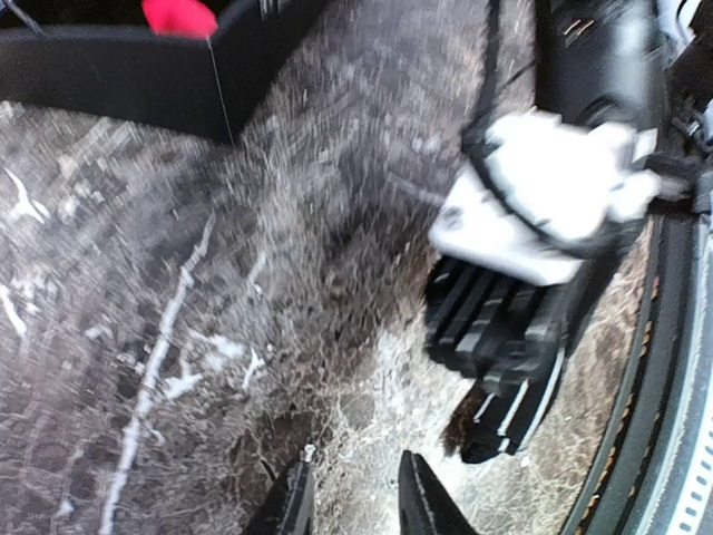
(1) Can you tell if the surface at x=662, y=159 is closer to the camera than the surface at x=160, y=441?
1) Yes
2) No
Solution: 1) Yes
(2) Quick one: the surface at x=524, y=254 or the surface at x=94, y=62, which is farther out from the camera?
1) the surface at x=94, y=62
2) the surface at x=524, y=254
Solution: 1) the surface at x=94, y=62
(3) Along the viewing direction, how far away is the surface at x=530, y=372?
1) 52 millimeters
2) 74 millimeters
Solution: 2) 74 millimeters
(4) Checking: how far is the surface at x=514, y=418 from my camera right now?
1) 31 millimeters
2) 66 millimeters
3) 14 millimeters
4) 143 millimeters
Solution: 4) 143 millimeters
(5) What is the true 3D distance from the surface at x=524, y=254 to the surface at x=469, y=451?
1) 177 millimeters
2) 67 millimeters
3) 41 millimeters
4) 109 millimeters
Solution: 4) 109 millimeters
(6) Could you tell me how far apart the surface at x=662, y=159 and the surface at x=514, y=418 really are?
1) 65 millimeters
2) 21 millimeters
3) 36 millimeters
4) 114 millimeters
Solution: 4) 114 millimeters
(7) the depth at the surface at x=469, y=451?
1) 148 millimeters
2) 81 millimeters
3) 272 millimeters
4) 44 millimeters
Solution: 1) 148 millimeters
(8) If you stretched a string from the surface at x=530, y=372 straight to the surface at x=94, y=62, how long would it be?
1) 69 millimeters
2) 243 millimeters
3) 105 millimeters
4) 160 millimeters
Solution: 2) 243 millimeters
